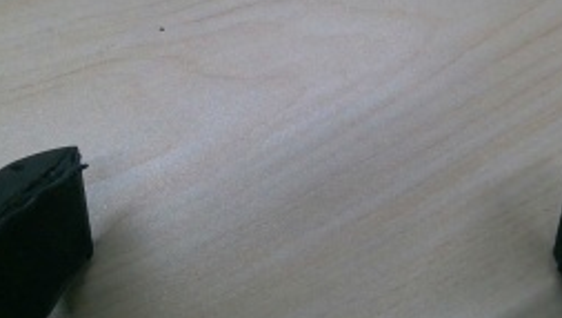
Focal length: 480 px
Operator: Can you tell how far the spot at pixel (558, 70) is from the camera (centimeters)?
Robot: Around 11.6 centimeters
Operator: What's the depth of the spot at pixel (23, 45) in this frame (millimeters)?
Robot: Around 118 millimeters
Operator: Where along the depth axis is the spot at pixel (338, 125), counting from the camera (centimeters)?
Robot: Around 10.9 centimeters
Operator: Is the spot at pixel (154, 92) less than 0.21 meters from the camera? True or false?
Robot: True
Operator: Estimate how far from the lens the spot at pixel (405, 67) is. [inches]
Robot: Around 4.5 inches
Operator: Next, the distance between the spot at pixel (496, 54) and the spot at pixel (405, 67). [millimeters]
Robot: Around 23 millimeters
